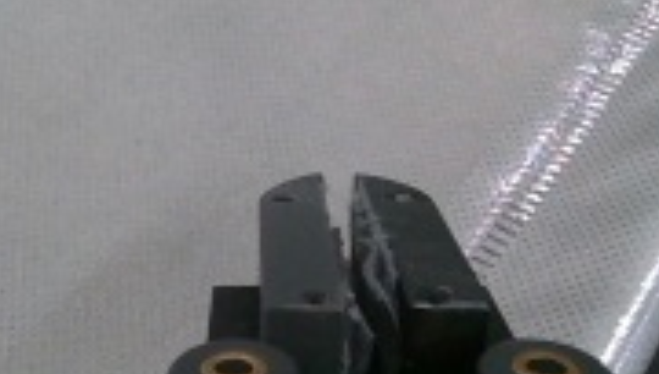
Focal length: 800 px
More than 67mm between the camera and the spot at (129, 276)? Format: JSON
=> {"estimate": true}
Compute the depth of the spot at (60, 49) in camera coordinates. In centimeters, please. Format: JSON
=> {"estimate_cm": 18.0}
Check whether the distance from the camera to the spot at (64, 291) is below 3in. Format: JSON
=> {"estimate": false}
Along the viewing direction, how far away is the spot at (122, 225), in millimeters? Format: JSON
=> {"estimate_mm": 160}
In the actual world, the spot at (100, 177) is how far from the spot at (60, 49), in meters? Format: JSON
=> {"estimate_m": 0.036}
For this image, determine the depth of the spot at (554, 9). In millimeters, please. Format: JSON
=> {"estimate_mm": 195}
